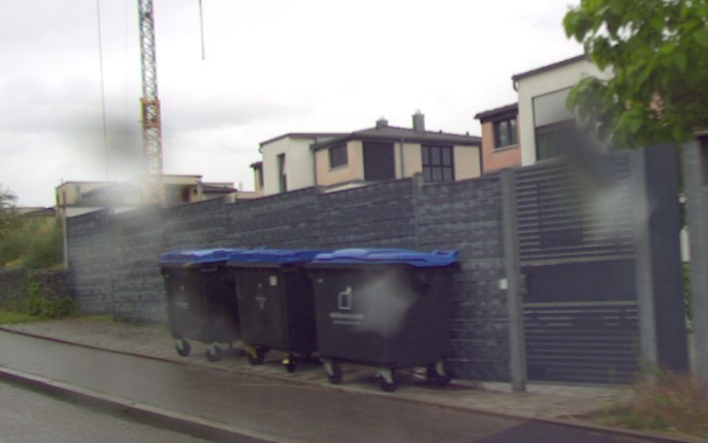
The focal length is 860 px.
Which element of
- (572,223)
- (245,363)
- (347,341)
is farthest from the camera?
(245,363)

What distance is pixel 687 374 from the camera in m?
6.75

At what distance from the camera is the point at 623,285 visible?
7352 mm

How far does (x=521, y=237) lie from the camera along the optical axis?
8.27 m

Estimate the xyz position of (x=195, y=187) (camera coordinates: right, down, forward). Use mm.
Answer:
(-13468, -2820, 77396)

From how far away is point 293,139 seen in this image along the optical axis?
4465 centimetres

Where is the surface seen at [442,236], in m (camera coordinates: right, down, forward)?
(0.94, 0.15, 8.93)

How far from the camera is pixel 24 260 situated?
24519mm

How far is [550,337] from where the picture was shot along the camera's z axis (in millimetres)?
7900

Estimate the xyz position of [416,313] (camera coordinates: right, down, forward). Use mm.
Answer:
(605, 848, 8109)

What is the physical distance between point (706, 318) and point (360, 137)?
37406 mm

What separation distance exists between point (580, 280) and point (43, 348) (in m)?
9.97

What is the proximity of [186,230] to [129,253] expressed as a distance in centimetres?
268

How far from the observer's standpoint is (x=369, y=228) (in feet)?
32.3

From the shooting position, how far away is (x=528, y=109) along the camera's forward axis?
2742 cm

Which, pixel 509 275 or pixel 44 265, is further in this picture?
pixel 44 265

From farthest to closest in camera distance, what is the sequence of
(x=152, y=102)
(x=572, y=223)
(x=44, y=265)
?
(x=152, y=102), (x=44, y=265), (x=572, y=223)

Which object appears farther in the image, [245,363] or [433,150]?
[433,150]

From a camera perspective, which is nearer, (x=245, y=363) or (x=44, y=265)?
(x=245, y=363)

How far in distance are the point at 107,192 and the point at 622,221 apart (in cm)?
7550

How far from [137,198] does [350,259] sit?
232 ft

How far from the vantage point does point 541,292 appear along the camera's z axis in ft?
26.3

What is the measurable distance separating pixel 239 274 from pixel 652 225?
15.8 feet
